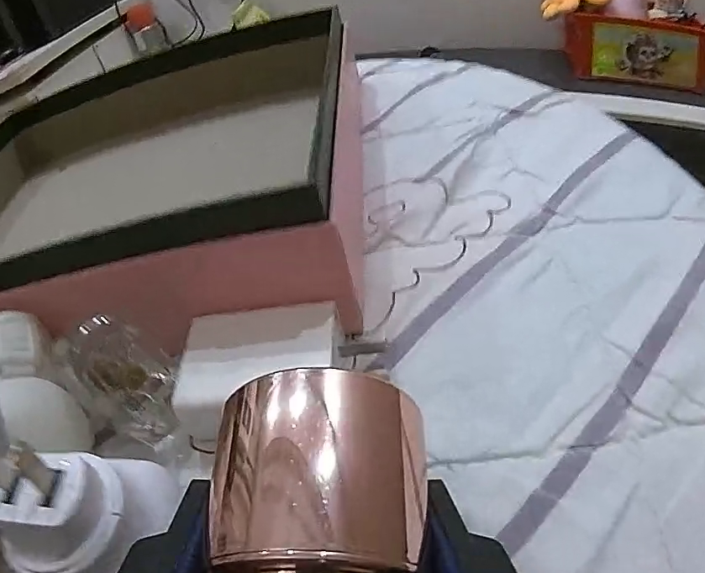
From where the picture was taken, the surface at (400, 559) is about 3 inches away.
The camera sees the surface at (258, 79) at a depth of 13 inches.
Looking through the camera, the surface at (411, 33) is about 48 inches away.
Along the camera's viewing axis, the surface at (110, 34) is 44 inches out.
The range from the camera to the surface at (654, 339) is 6 inches.
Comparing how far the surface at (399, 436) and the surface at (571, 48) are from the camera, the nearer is the surface at (399, 436).
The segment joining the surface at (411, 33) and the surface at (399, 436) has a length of 52 inches.
